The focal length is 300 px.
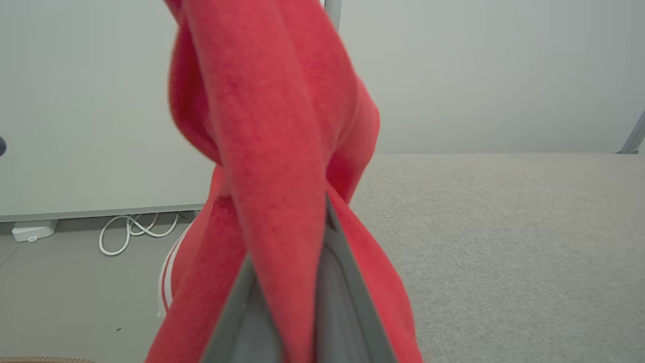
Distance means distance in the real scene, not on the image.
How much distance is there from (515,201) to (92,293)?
2.716ft

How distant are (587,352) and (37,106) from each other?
93.3cm

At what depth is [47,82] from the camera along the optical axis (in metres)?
0.560

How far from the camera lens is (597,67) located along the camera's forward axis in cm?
83.6

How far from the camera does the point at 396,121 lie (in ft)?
2.634

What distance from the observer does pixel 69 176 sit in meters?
0.677

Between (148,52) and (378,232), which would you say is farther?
(148,52)

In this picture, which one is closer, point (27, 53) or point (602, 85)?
point (27, 53)

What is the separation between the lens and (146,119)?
65.0 centimetres

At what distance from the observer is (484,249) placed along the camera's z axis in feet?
1.047

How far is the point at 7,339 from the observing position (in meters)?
0.517

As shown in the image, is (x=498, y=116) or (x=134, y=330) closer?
(x=134, y=330)

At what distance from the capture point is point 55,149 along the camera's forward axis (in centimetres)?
63.5

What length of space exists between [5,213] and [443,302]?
1006 mm

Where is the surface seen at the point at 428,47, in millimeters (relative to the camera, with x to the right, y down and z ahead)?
(248, -318, 709)

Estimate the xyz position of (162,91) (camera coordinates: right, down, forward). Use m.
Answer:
(-0.354, -0.197, 0.625)

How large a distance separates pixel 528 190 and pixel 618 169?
0.235m
